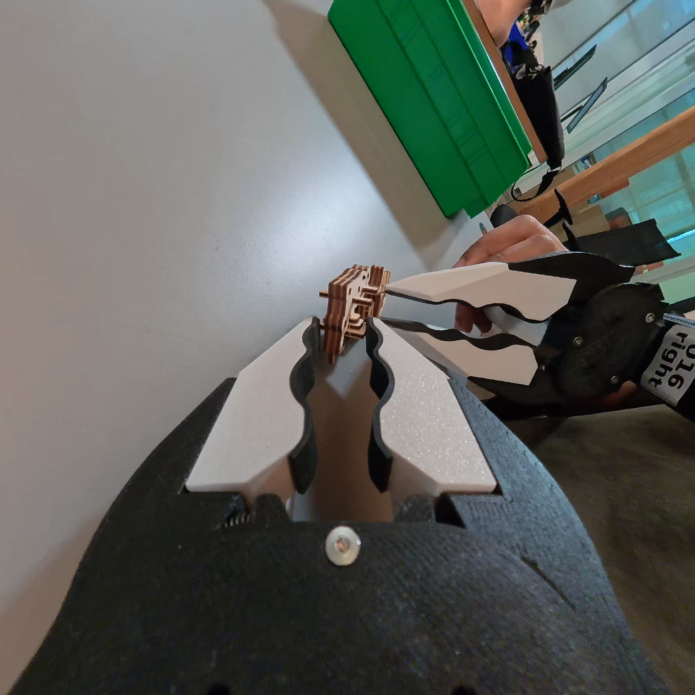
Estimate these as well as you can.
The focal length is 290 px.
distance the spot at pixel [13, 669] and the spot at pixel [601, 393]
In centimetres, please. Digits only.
27.1
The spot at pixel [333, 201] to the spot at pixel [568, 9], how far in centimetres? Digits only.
704.4
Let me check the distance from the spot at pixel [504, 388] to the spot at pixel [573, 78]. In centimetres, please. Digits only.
676.3
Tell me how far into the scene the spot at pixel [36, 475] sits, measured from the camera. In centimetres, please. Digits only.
8.4
